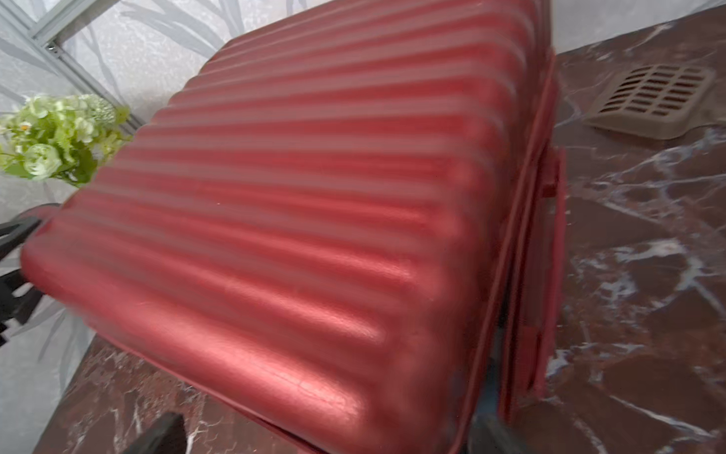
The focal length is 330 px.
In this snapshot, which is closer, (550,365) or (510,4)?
(510,4)

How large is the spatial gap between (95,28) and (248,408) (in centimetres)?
84.1

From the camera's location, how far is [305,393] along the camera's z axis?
0.124m

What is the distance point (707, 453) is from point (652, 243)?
17.2 cm

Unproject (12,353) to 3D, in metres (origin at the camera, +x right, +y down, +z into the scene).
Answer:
(-0.693, 0.234, 0.578)

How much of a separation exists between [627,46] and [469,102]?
1.633 ft

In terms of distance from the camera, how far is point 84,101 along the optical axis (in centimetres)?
53.2

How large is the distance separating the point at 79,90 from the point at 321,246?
0.922m

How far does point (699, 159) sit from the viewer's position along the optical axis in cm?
39.6

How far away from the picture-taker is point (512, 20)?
19.3cm

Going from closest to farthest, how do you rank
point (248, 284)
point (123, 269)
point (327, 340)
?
point (327, 340), point (248, 284), point (123, 269)

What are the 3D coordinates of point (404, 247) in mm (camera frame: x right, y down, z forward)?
(15, 8, 136)

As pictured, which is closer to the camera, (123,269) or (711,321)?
(123,269)

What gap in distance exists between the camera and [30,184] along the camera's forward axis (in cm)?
62.6

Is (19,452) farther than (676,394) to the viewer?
Yes

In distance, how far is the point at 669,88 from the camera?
425mm

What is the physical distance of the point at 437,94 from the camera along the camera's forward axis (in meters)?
0.174

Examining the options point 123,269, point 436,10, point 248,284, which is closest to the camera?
point 248,284

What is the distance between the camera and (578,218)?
1.340ft

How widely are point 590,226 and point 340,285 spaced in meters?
0.368

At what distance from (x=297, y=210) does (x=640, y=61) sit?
547mm

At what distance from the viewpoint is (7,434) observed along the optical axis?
0.559 m

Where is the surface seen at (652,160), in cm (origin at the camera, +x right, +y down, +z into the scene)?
(31.8, -6.8, 41.4)
